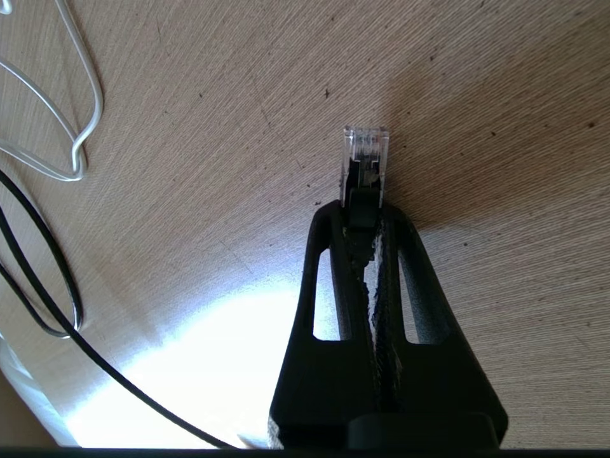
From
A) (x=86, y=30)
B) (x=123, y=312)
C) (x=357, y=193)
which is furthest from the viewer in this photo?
(x=123, y=312)

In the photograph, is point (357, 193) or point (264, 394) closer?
point (357, 193)

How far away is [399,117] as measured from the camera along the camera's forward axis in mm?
113

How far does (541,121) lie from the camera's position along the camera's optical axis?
9.2 centimetres

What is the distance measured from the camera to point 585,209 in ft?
0.311

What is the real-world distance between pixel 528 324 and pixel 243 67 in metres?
0.120

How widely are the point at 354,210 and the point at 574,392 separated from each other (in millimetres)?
87

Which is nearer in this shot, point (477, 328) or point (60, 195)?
point (477, 328)

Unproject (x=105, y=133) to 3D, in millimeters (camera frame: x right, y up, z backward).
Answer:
(-98, 47, -206)

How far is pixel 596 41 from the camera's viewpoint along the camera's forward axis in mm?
79

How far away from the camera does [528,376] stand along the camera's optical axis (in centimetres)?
12.5

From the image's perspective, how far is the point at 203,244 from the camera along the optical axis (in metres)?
0.203

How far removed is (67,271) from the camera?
1.121 ft

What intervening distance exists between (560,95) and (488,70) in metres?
0.017

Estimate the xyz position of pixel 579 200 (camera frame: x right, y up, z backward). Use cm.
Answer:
(6.6, 0.7, -9.5)

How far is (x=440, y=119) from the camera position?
107 mm

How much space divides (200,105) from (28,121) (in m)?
0.167

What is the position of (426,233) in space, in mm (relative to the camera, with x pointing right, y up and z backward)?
(38, -1, -125)

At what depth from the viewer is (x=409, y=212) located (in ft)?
0.412

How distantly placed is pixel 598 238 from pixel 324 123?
0.081 meters

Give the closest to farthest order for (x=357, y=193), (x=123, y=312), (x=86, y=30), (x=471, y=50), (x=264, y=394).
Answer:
(x=471, y=50) → (x=357, y=193) → (x=86, y=30) → (x=264, y=394) → (x=123, y=312)

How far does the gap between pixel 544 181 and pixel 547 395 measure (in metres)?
0.071

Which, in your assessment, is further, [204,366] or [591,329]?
[204,366]
